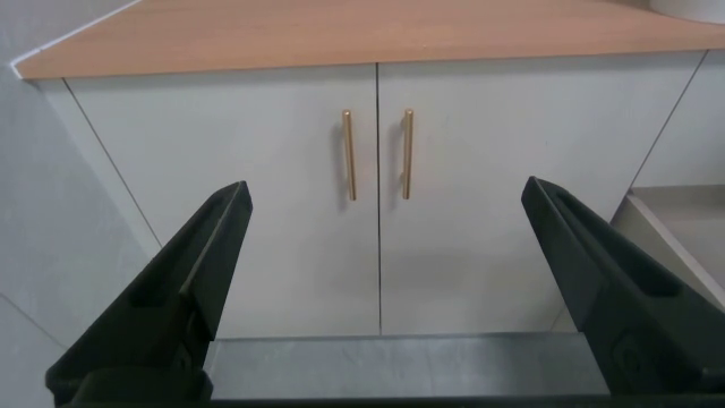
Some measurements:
The distance from the camera to the cabinet doors at (374, 261) comes out to 64 centimetres.
The estimated distance from point (24, 190) to point (681, 141) is 81 centimetres.
In camera coordinates, point (24, 190) has a depth of 42 centimetres.
The estimated depth of point (708, 102) from the camera is 44 centimetres.
